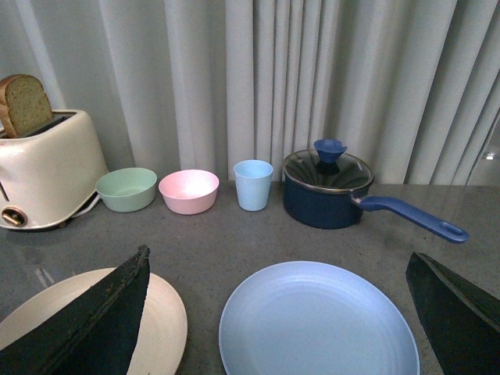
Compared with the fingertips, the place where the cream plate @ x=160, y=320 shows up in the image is lower.
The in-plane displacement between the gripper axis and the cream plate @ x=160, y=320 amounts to 119 millimetres to the left and 258 millimetres down.
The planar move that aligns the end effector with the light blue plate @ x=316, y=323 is 76 millimetres to the right and 272 millimetres down.
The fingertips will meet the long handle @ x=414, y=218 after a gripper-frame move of 232 millimetres to the right, 192 millimetres down and 298 millimetres forward.
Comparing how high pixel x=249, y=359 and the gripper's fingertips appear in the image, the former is lower.
